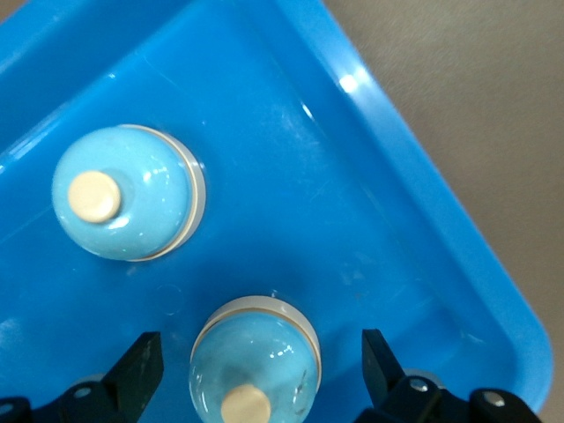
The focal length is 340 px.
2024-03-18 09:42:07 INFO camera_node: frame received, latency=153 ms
Need the farther of the surface at (x=99, y=296) and the blue bell @ (x=256, y=370) from the camera. Tell me briefly.
The surface at (x=99, y=296) is the more distant one.
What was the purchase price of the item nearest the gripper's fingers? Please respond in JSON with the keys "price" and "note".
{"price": null, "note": "The price cannot be determined from the photograph."}
How long would a straight line from the blue bell @ (x=256, y=370) to the surface at (x=493, y=330) be, in centimetres? Tell me briefly.
Roughly 10.4 centimetres.
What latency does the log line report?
153 ms
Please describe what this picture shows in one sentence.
Two light blue, dome-shaped objects with cream knobs and rims rest in a blue plastic tray, with the black fingers of a gripper visible at the bottom edge.
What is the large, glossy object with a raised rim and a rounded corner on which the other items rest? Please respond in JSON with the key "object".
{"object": "tray"}
